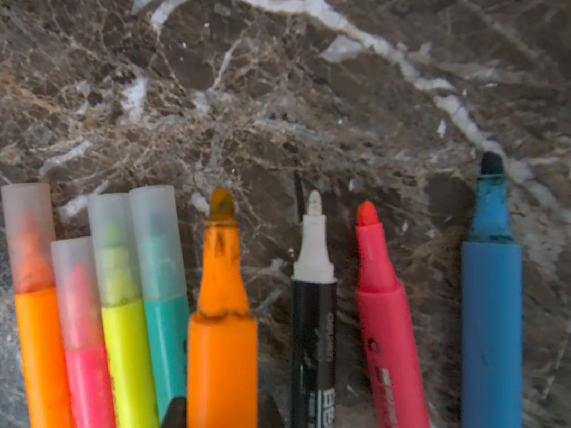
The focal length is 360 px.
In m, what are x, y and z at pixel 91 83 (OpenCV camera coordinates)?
(-0.072, -0.045, 0.121)

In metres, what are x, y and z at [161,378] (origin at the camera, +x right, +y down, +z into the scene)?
(-0.042, 0.051, 0.112)

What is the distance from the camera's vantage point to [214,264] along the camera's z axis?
74 millimetres

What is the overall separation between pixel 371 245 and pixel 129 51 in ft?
0.347

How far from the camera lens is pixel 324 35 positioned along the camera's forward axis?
0.127 m

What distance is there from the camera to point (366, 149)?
129 mm

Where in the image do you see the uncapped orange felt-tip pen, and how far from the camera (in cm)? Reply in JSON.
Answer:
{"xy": [222, 338], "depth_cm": 7.2}

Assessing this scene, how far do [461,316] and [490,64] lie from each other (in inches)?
3.07

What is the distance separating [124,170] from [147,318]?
51mm

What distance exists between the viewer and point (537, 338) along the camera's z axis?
0.134 m

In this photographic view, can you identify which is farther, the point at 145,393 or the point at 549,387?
the point at 549,387

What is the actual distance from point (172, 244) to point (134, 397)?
0.049 m

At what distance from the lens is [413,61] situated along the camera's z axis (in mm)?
129

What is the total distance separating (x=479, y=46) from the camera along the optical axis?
0.131 metres

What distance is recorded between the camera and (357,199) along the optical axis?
12.9cm

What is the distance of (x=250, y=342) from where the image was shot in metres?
0.074
